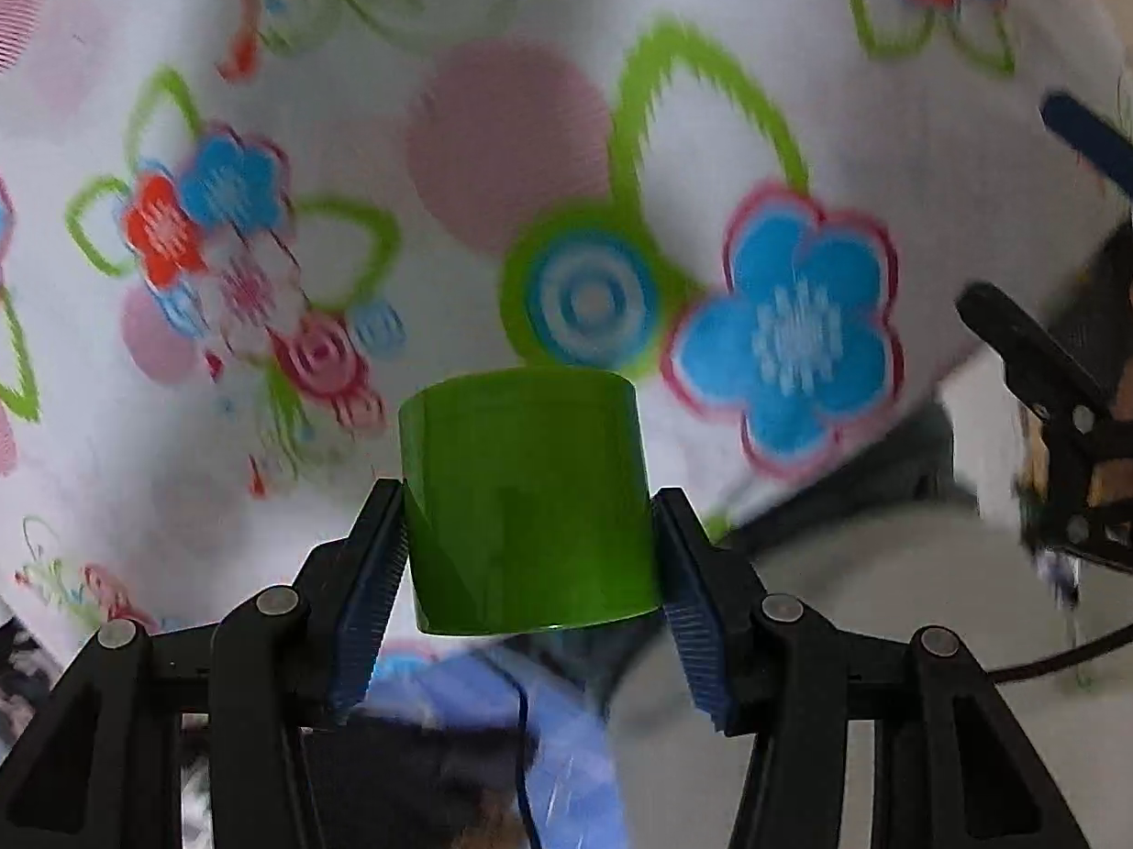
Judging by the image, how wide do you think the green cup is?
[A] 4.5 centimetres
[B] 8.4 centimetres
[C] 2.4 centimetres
A
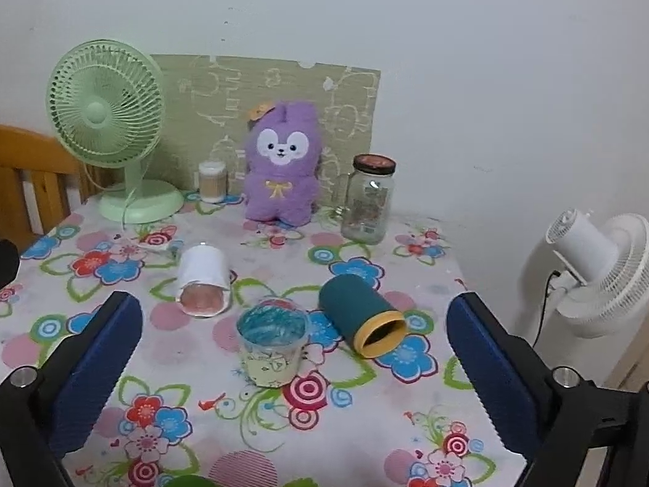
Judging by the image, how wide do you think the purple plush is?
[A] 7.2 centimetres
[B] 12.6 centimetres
B
